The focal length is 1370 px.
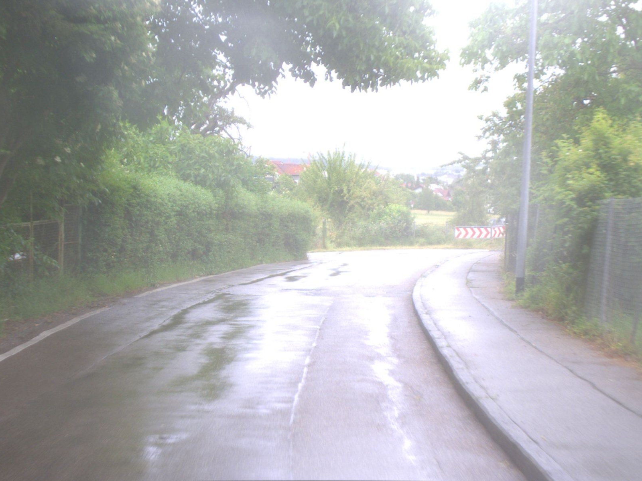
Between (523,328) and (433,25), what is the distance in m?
5.41

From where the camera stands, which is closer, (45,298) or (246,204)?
(45,298)

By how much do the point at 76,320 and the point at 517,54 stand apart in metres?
13.4

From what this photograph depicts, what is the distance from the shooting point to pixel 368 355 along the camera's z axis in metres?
14.6

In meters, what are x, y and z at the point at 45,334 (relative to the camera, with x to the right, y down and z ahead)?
(-3.21, 1.09, 16.03)

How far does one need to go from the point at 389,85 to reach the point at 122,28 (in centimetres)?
512

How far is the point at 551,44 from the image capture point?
26521 millimetres

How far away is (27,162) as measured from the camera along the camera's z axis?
738 inches

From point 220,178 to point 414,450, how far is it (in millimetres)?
21917

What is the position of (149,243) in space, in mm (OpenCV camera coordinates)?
(-3086, 54, 24651)

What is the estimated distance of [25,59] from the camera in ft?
49.3

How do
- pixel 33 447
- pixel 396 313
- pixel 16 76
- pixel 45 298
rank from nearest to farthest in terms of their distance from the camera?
pixel 33 447
pixel 16 76
pixel 45 298
pixel 396 313

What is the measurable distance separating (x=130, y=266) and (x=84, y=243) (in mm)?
1632

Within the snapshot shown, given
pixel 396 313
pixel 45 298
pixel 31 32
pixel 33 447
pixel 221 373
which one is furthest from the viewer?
pixel 221 373

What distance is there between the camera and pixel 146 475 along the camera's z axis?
8.05 metres

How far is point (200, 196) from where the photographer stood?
27.9 meters

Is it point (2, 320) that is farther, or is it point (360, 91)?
point (360, 91)

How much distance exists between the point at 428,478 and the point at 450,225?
67092mm

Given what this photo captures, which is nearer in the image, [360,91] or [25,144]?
[25,144]

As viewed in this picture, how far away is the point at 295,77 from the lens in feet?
66.9

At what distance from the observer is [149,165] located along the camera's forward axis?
98.1 ft

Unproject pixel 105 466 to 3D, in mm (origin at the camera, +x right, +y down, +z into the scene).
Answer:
(-1301, 1355, 8277)

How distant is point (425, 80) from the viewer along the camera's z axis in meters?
18.8
